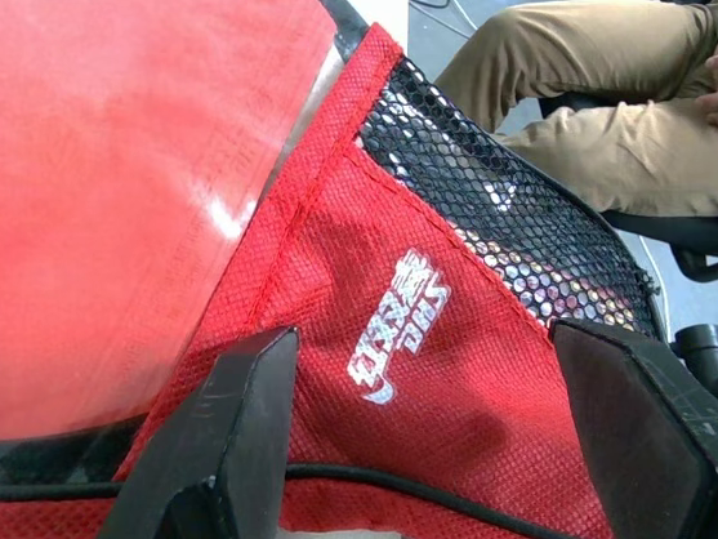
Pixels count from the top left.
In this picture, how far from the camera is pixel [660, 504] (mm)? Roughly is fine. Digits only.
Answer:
66
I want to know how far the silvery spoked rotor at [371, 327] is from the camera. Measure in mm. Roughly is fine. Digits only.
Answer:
not in view
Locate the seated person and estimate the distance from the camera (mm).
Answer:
[605, 88], 738mm
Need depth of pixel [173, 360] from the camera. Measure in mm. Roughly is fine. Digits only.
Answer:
95
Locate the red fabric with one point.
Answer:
[397, 306]
